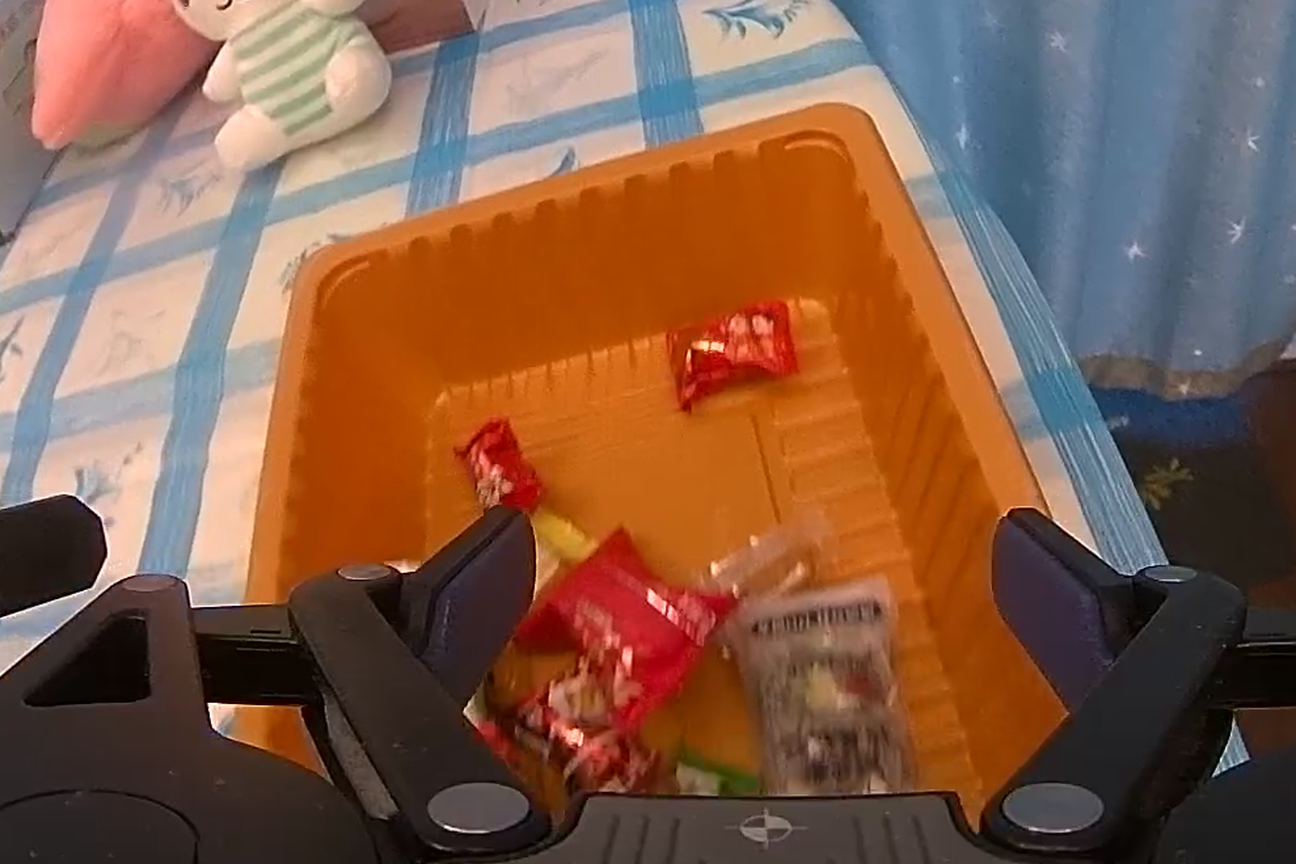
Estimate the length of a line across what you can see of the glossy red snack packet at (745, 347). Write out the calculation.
Physical size ≈ 4.4 cm
Opposite edges: (674, 372), (792, 332)
Apparent size = √((792 - 674)² + (372 - 332)²) = 125 px
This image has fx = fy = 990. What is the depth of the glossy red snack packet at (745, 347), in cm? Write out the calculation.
Distance = focal length × physical size / apparent size = 990 × 4.4 / 125 = 34.8 cm
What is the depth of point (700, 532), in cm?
31.0
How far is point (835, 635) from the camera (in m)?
0.253
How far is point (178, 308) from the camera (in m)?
0.435
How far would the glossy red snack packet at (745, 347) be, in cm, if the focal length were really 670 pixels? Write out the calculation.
Distance = focal length × physical size / apparent size = 670 × 4.4 / 125 = 23.6 cm
